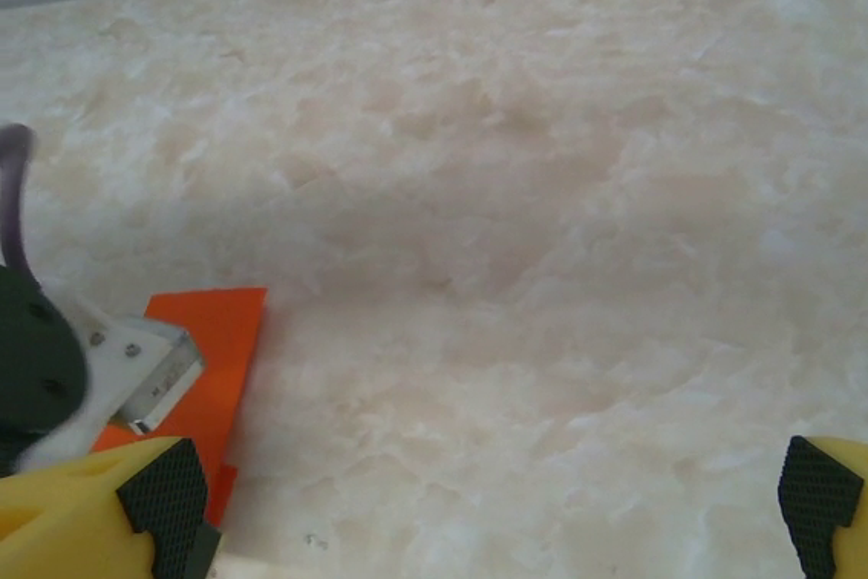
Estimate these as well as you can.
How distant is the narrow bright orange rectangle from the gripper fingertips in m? 0.323 metres.
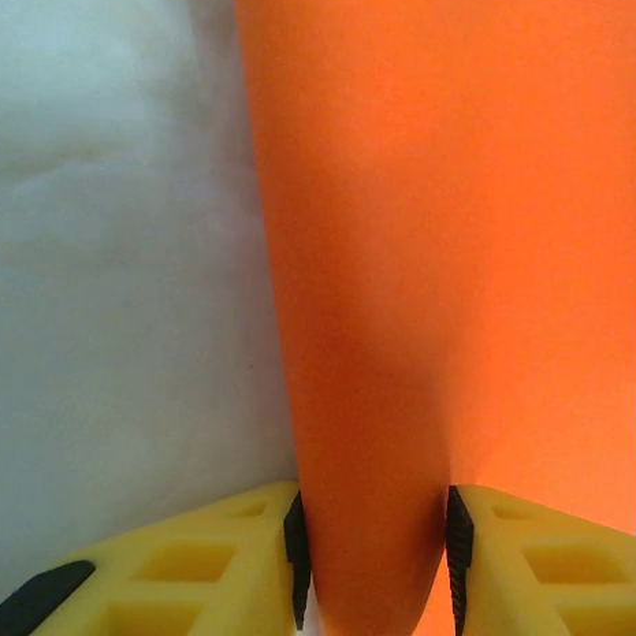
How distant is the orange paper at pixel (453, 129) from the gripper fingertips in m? 0.065 metres.
